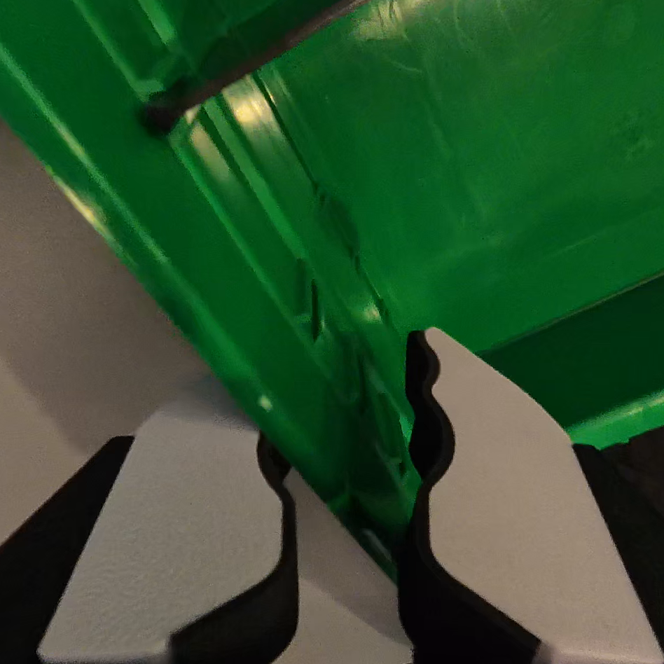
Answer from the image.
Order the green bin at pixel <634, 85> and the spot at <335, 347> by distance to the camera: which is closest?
spot at <335, 347>

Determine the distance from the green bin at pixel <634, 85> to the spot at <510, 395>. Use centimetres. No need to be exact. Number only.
12

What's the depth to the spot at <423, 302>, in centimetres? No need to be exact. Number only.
20

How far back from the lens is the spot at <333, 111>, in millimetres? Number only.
163

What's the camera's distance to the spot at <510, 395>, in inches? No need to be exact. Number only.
4

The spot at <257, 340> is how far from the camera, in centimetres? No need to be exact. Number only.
9

